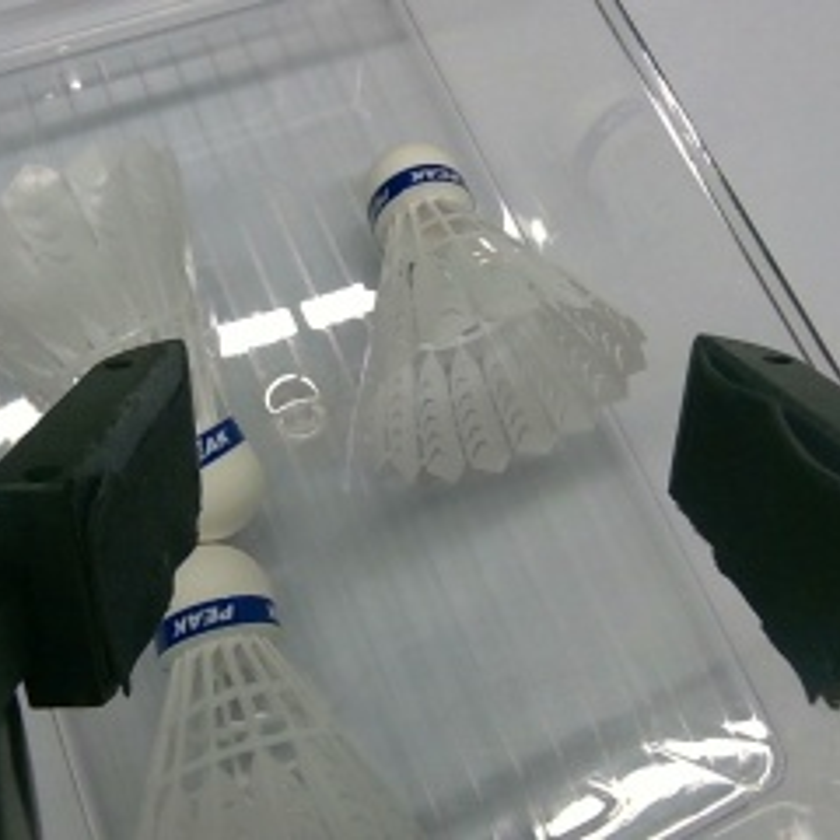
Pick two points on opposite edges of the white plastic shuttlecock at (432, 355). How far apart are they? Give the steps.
True size ≈ 6.3 cm
Edges: (354, 444), (526, 250)
Apparent size = sqrt((526 - 354)^2 + (444 - 250)^2) = 259 px
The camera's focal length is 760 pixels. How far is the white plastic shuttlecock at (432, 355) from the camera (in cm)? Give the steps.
Distance from the camera = focal length * true size / apparent size = 760 * 6.3 / 259 = 18.5 cm
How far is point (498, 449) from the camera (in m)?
0.187
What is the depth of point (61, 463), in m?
0.075
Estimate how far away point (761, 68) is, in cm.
24.2
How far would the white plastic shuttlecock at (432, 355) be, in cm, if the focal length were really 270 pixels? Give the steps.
Distance from the camera = focal length * true size / apparent size = 270 * 6.3 / 259 = 6.6 cm
